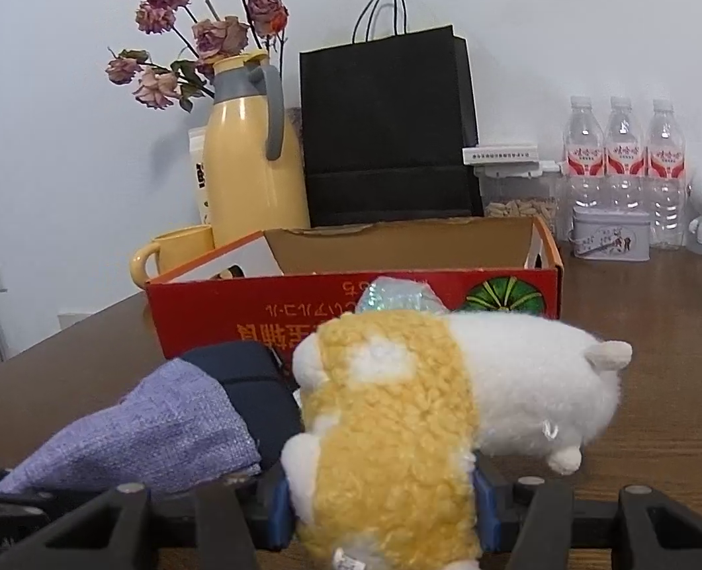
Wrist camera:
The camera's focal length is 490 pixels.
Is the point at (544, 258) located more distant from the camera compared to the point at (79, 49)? No.
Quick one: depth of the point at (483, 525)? 9.6cm.
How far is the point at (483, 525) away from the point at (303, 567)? 11.0cm.
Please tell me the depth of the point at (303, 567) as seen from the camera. 17.3cm.
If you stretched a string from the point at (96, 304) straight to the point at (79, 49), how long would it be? 69.6cm.
